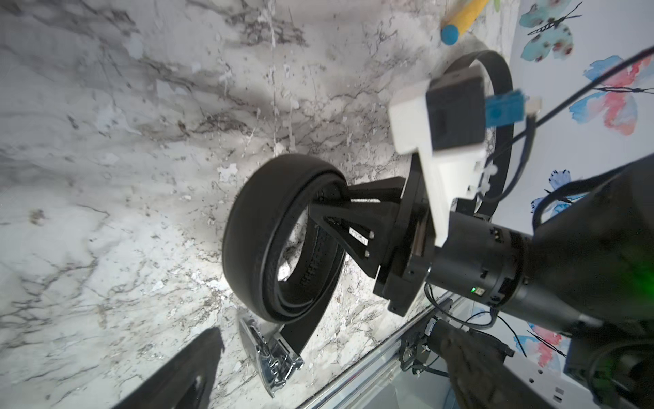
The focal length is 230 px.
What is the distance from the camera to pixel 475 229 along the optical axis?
149 millimetres

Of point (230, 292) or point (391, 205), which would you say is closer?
point (391, 205)

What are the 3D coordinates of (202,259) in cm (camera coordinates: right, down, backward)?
(-10.2, 3.8, -18.4)

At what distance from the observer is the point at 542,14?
0.506 m

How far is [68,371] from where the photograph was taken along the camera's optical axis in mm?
144

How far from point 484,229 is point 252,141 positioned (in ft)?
0.601

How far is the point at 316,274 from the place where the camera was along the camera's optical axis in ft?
0.678

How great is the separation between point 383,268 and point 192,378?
11.3 centimetres

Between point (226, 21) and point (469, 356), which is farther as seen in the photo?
point (226, 21)

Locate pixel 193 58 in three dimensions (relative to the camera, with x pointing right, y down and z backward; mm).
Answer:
(-94, -96, -157)

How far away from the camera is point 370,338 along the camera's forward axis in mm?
369

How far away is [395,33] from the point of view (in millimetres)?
282

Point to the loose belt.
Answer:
(503,85)

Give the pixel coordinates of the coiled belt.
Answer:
(248,227)

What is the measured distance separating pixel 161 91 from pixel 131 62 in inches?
0.73

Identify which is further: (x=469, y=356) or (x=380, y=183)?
(x=380, y=183)

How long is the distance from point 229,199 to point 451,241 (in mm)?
168

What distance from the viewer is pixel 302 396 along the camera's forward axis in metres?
0.289

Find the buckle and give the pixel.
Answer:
[273, 358]

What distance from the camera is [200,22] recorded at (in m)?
0.156
